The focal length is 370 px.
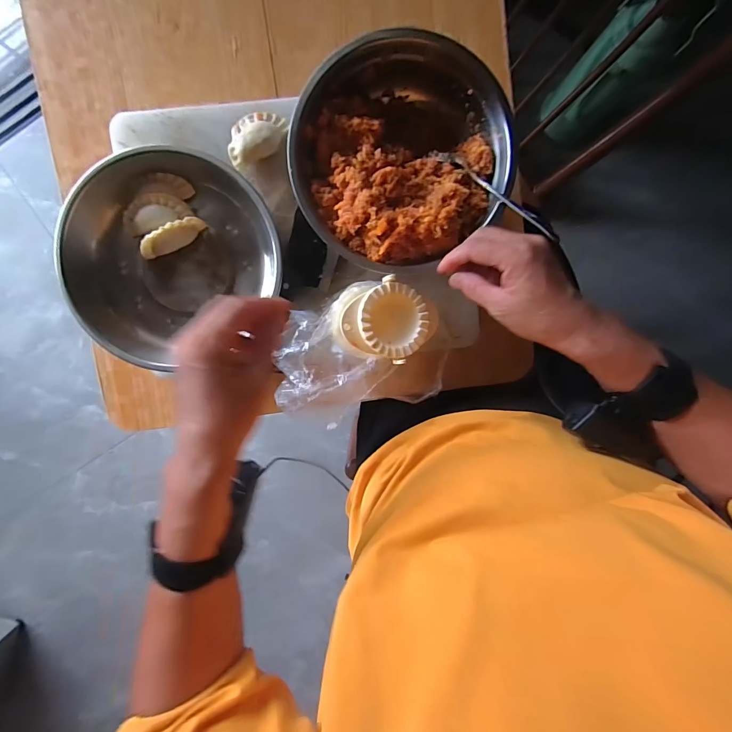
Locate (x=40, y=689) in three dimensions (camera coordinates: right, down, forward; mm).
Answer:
(-958, 952, 1088)

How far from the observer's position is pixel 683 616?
193mm

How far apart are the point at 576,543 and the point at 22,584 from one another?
1.50 meters

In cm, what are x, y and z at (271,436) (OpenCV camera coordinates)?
(-26.0, 19.5, 102.3)

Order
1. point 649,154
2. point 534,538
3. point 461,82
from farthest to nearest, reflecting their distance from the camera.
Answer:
1. point 649,154
2. point 461,82
3. point 534,538

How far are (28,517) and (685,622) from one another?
1.48 meters

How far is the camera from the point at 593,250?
103.2 centimetres

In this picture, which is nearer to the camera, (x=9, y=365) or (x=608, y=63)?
(x=608, y=63)

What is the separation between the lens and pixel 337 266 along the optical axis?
0.44 meters

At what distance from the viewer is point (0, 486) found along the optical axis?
1.07 m

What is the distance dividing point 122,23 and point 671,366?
67.9cm

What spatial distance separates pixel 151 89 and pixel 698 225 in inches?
40.30

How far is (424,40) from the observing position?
365mm

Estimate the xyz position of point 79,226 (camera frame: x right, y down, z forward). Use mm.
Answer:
(-305, -148, 395)

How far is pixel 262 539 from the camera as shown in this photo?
3.448 ft

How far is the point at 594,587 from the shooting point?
0.22m

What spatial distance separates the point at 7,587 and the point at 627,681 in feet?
5.10

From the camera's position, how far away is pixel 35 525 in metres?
1.07

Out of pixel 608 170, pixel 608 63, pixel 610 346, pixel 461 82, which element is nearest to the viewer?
pixel 610 346

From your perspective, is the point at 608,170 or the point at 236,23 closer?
the point at 236,23

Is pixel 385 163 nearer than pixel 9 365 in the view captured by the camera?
Yes

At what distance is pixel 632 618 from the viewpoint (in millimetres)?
199

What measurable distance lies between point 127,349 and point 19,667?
51.83 inches
